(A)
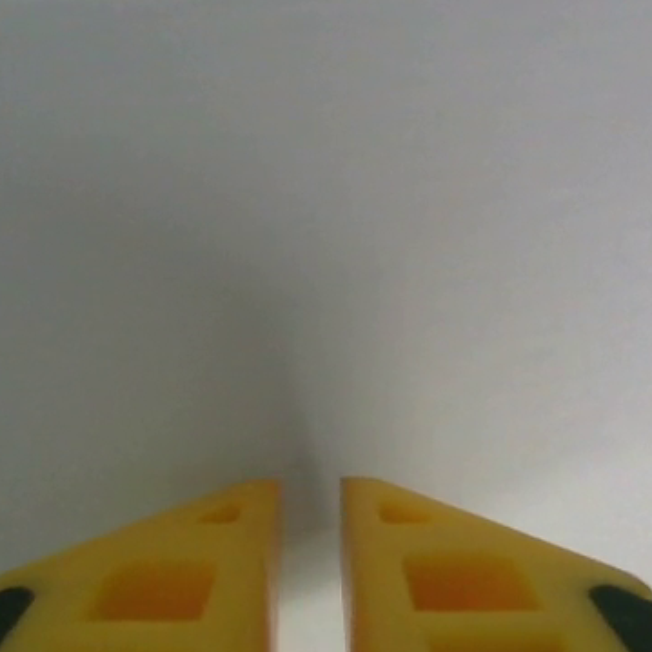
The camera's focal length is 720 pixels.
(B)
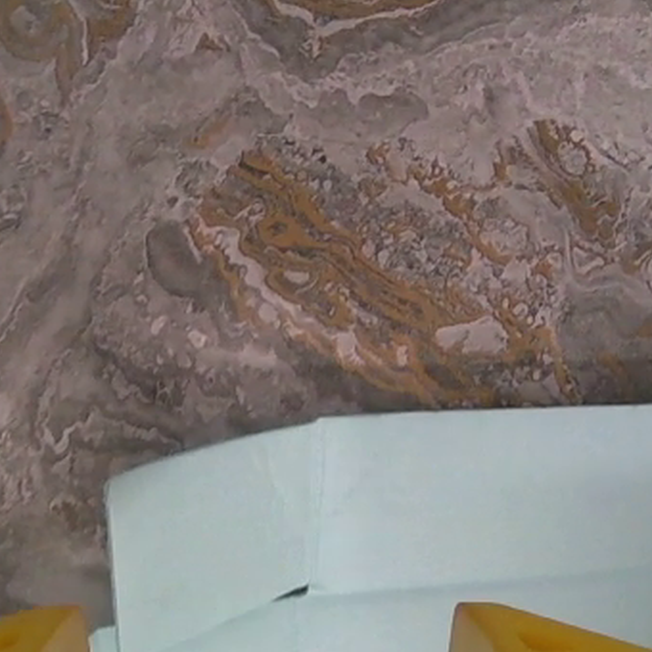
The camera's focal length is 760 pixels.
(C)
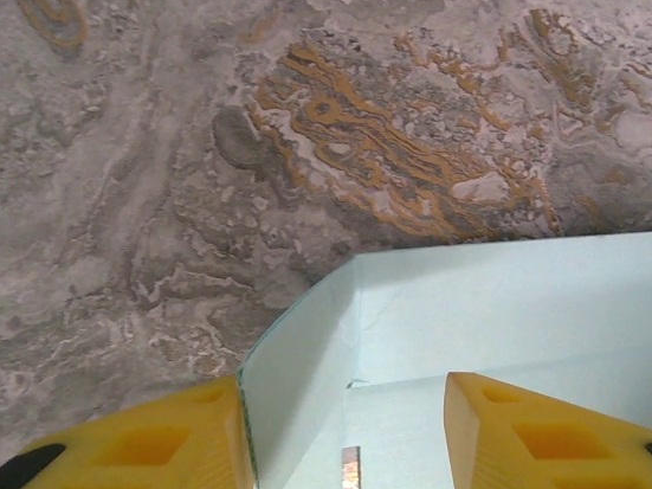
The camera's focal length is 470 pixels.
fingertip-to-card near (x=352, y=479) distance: 5.1cm
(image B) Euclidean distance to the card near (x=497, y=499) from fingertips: 8.5cm
